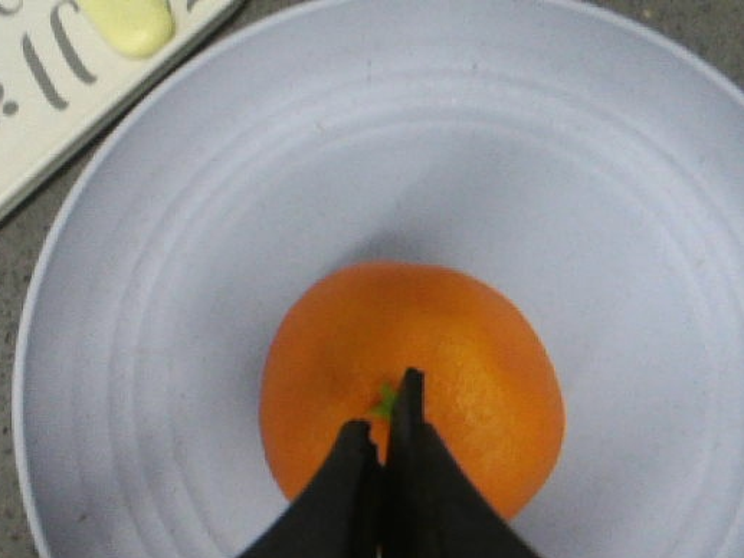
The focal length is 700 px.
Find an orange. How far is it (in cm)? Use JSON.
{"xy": [376, 319], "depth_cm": 15.4}
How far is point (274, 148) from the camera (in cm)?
21.7
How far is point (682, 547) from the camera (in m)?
0.20
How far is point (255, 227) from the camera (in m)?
0.22
